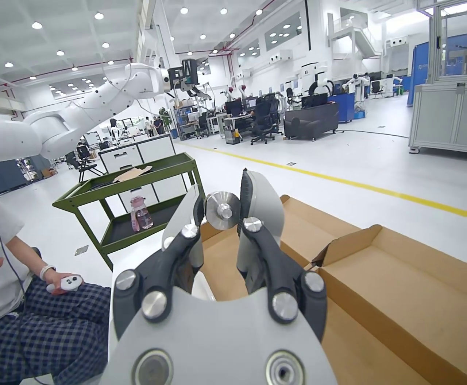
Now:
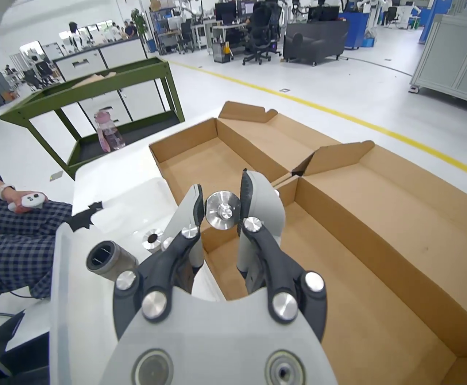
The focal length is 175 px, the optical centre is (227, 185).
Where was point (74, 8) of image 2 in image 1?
[115, 109]
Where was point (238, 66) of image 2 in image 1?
[246, 146]
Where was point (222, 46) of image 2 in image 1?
[232, 132]
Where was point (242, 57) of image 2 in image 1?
[249, 139]
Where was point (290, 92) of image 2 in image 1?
[297, 165]
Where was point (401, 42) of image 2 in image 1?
[390, 109]
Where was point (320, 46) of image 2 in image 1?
[317, 125]
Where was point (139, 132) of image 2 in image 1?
[165, 212]
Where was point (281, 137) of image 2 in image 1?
[296, 222]
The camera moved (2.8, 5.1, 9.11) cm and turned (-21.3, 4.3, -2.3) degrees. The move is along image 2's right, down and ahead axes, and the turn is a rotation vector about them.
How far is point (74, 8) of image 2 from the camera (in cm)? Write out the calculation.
Same point in image 1: (115, 109)
Lens distortion: too large to triangulate
Depth ≈ 408.6 cm
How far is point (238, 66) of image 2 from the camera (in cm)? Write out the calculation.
Same point in image 1: (246, 146)
Lens distortion: small
With the camera's turn undone = (246, 146) rotated by (21.3, -4.3, 2.3) degrees = (238, 69)
Shift in y = 69 − 66 = 3 px, too small to triangulate
Depth ≈ 349.5 cm
